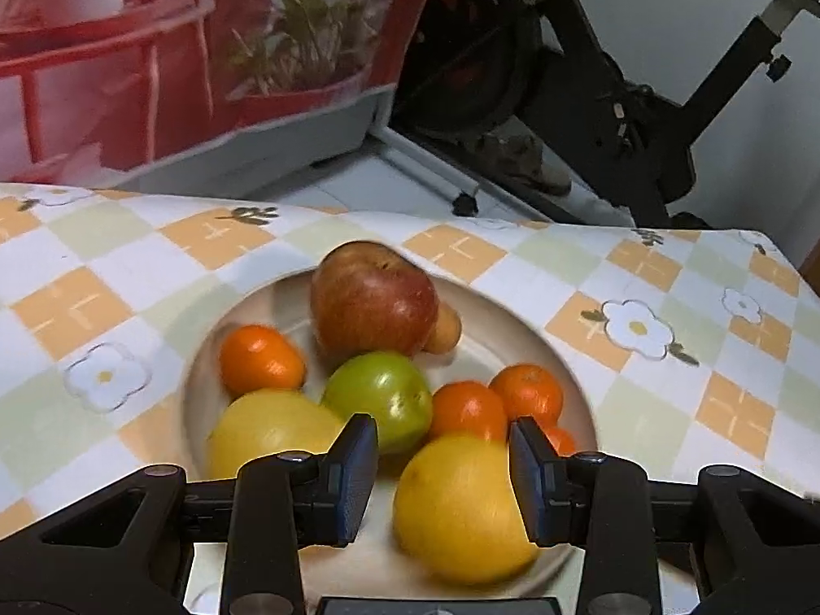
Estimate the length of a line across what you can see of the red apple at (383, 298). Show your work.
Actual span ~ 6.0 cm
Edges: (310, 311), (435, 290)
Span in the image = sqrt((435 - 310)**2 + (311 - 290)**2) = 127 px
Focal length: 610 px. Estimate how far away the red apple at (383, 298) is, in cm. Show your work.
Distance from the camera = focal length * actual span / span in the image = 610 * 6.0 / 127 = 28.8 cm
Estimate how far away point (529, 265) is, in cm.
42.0
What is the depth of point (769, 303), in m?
0.465
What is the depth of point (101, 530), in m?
0.078
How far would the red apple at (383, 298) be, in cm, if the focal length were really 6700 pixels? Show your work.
Distance from the camera = focal length * actual span / span in the image = 6700 * 6.0 / 127 = 316.5 cm
